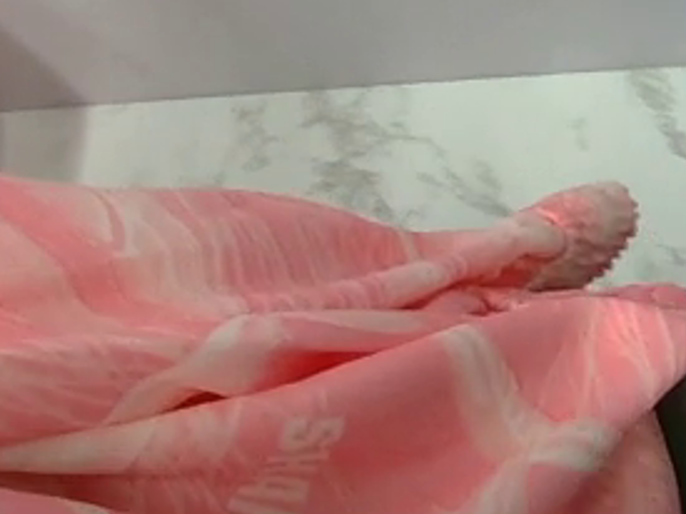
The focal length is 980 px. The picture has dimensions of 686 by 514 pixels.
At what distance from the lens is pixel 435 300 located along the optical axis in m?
0.120

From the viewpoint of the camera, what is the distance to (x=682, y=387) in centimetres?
12.5

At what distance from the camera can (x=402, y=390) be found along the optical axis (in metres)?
0.100

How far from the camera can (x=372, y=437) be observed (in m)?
0.099

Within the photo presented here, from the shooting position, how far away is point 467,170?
482 mm

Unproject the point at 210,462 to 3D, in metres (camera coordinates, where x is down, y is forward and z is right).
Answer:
(0.020, 0.094, -0.013)

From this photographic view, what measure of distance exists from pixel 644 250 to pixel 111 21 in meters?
0.276

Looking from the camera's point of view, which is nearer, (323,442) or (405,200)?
(323,442)

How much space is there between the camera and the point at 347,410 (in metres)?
0.098

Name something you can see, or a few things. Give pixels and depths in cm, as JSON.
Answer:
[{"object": "pink garment", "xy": [198, 460], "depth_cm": 9.3}]

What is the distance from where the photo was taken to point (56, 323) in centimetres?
10.2

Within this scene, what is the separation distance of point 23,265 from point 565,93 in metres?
0.430

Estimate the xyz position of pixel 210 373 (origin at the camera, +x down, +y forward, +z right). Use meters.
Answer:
(0.012, 0.098, -0.013)

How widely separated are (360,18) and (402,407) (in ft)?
1.281

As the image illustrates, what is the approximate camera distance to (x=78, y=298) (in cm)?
10.4

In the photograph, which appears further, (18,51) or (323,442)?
(18,51)

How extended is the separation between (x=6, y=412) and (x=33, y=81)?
0.449 meters
